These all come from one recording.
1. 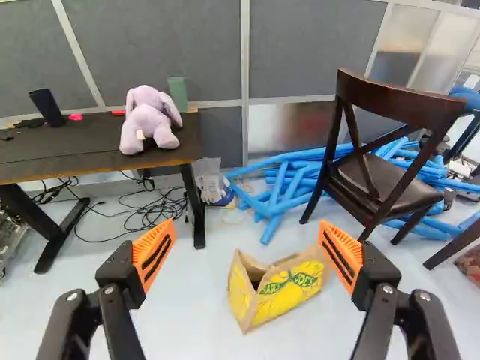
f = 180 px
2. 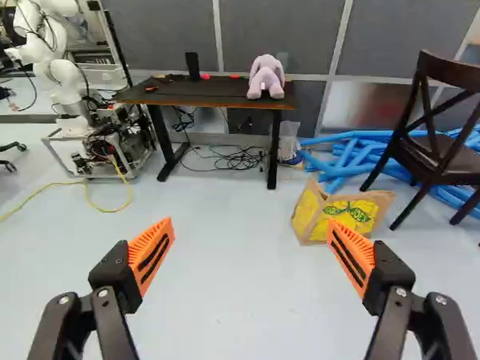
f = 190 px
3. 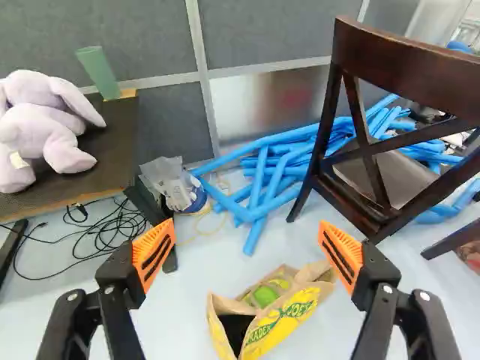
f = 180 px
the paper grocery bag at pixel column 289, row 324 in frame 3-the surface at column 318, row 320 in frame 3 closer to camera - The paper grocery bag at pixel column 289, row 324 in frame 3.
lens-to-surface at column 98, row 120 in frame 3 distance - 52 centimeters.
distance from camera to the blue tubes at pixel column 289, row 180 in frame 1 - 136 centimeters.
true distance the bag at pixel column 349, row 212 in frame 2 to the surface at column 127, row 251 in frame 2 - 109 centimeters.
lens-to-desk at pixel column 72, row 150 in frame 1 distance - 71 centimeters.
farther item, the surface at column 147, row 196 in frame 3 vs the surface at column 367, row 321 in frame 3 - The surface at column 147, row 196 in frame 3.
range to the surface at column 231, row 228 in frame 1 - 120 centimeters.
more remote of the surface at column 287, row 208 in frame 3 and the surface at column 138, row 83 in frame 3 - The surface at column 287, row 208 in frame 3.
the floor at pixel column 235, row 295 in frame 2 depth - 90 centimeters.
